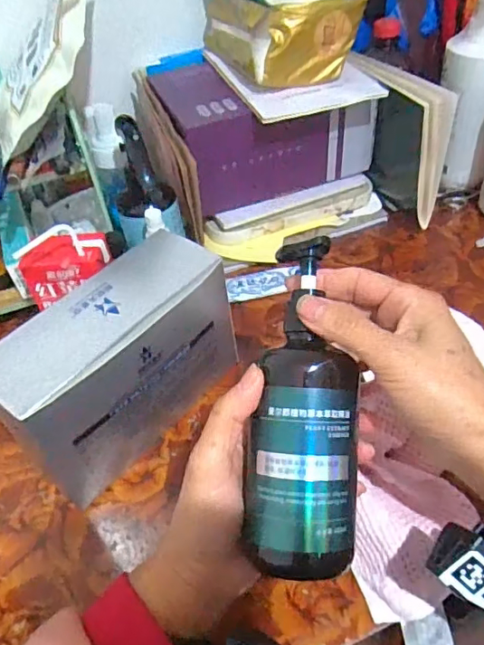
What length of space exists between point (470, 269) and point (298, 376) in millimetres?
336

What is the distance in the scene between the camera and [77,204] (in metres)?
0.601

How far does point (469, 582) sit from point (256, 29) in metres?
0.464

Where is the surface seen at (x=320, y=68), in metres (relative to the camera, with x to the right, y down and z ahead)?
(0.076, -0.245, 0.517)

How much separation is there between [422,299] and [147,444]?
0.237 m

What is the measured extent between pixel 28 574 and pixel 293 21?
490 millimetres

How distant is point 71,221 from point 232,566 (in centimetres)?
41.4

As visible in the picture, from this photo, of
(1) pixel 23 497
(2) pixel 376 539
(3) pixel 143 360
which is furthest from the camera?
(1) pixel 23 497

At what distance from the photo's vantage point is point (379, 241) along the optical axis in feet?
1.900

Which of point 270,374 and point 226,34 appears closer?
point 270,374

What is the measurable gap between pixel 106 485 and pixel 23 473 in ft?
0.252

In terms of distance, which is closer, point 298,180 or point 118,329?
point 118,329

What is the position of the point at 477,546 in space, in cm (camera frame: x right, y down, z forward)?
(11.4, 10.9, 25.6)

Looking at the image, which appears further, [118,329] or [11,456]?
[11,456]

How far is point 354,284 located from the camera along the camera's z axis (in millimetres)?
307

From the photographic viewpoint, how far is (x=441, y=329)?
267 millimetres

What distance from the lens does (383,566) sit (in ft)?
1.070

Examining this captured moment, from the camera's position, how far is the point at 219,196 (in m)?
0.547

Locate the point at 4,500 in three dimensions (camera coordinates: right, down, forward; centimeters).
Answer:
(-18.1, 13.6, 41.2)

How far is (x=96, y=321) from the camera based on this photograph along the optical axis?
1.175ft

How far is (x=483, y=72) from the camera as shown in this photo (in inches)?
21.31

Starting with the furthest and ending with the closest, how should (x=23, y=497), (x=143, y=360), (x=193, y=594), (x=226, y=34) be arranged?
(x=226, y=34) → (x=23, y=497) → (x=143, y=360) → (x=193, y=594)

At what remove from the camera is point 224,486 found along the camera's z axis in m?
0.277
